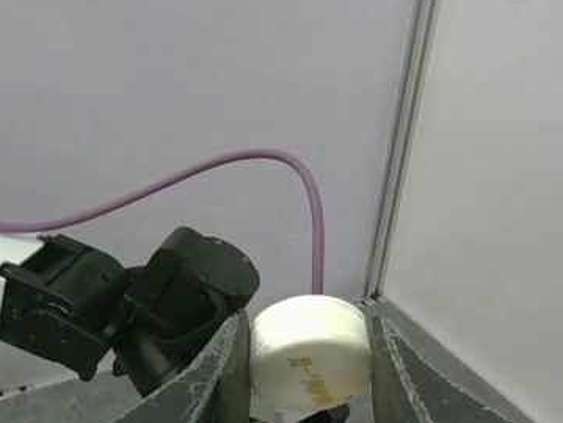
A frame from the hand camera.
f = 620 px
Which is farther away in this picture, the spot at (389, 77) or the spot at (195, 3)?
=> As for the spot at (389, 77) and the spot at (195, 3), the farther away is the spot at (389, 77).
Depth order question: does the spot at (501, 356) come after the spot at (405, 155) going away from the camera? Write 1 for yes and 0 for no.
=> 0
Depth to the spot at (428, 101), please.
=> The camera sees the spot at (428, 101) at a depth of 1.040 meters.
What is the depth value of the spot at (399, 19)?
=> In camera coordinates, the spot at (399, 19) has a depth of 1.003 meters.
For this image, determine the depth of the spot at (443, 281).
=> From the viewpoint of this photo, the spot at (443, 281) is 1.055 meters away.
